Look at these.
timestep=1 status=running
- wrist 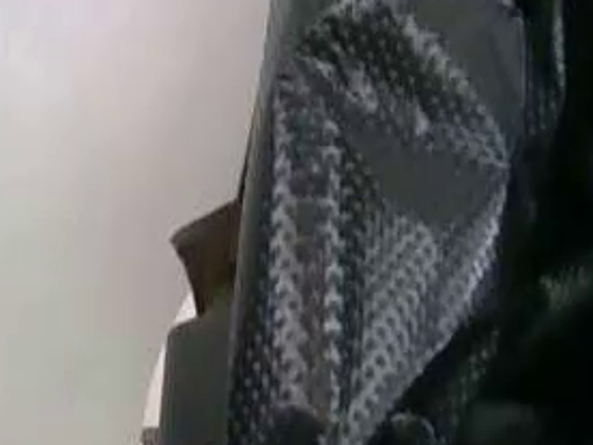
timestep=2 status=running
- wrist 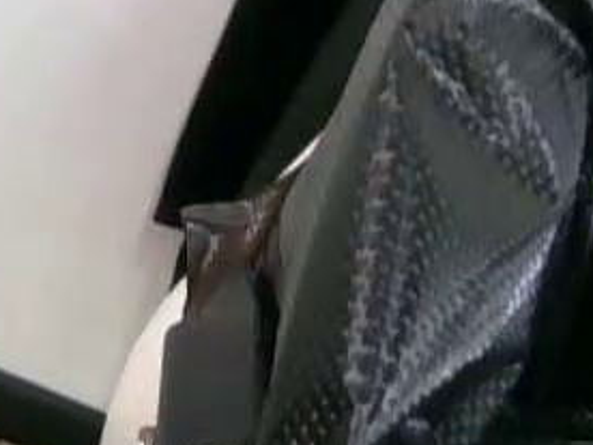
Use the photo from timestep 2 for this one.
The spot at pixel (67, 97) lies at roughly 15.2 inches from the camera.
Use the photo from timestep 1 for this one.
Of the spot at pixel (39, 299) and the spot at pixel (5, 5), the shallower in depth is the spot at pixel (5, 5).
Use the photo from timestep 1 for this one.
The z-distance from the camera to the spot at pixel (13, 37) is 14.0 inches.
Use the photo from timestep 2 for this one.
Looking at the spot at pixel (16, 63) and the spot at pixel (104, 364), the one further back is the spot at pixel (104, 364).
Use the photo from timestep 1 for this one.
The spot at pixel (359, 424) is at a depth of 3.4 inches.
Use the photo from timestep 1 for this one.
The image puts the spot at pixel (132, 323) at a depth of 17.3 inches.
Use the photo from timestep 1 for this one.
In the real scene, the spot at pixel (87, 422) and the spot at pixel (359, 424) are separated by 16.5 inches, point to point.
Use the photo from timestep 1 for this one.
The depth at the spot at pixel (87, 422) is 18.3 inches.
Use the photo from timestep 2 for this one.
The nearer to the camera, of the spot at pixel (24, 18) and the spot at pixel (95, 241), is the spot at pixel (24, 18).
